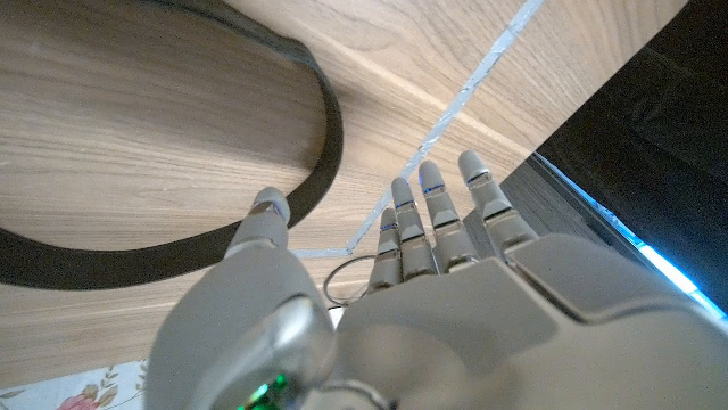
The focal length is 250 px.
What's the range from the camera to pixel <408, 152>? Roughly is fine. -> 311 mm
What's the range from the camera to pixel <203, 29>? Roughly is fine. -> 153 mm
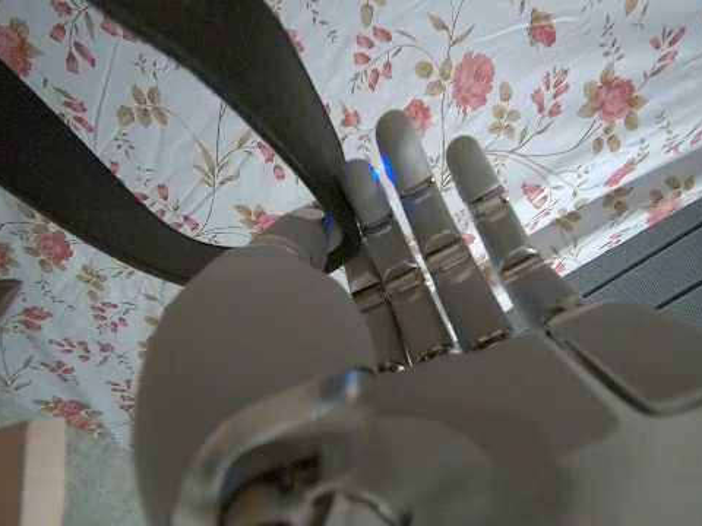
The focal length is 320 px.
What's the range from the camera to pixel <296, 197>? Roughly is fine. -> 508 mm
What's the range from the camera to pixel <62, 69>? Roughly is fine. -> 431 mm
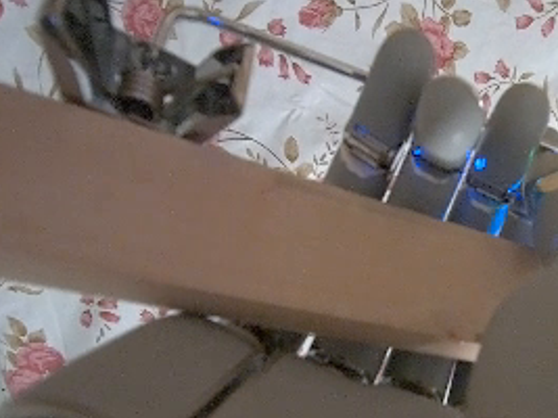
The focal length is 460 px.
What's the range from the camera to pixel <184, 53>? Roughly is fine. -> 583 mm
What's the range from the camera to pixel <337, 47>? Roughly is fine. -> 553 mm
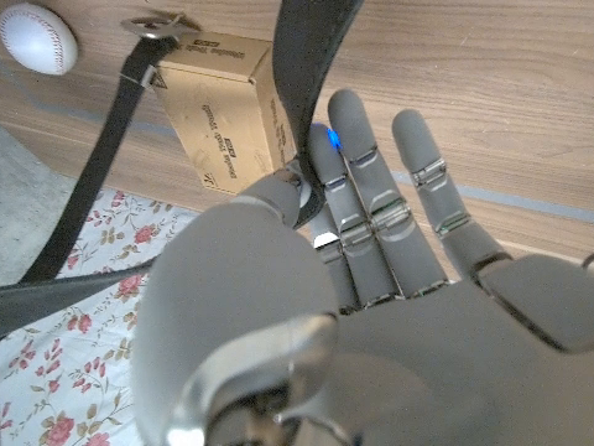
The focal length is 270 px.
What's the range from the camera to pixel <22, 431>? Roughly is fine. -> 569 mm
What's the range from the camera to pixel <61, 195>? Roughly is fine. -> 910 mm
